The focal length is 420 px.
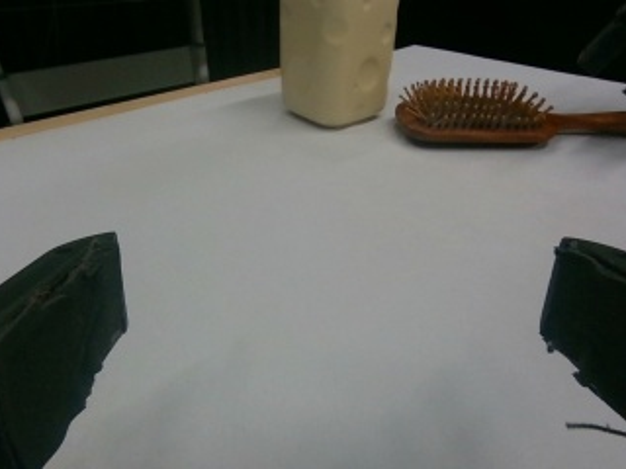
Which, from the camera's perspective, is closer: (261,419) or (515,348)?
(261,419)

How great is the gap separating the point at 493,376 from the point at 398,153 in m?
0.216

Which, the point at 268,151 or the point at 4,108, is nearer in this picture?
the point at 268,151

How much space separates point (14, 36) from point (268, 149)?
150.5 cm

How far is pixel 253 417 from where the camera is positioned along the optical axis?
15.2 cm

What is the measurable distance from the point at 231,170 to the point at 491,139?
216mm

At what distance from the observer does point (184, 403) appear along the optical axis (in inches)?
6.10

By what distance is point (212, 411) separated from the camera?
0.502 ft

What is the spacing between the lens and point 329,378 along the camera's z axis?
0.168 meters

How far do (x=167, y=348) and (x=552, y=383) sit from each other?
15.6 cm

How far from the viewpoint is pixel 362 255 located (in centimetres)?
23.4

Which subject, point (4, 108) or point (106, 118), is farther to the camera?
point (4, 108)

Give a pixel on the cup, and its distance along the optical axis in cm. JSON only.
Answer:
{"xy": [339, 55], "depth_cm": 34.6}

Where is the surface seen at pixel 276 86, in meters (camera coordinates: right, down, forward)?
(-0.043, -0.174, 0.495)

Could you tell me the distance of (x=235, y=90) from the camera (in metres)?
0.483

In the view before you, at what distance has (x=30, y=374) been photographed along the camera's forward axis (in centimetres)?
5.9

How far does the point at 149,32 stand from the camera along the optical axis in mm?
1648

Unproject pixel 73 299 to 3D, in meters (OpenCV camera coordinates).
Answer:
(-0.041, 0.011, 0.070)
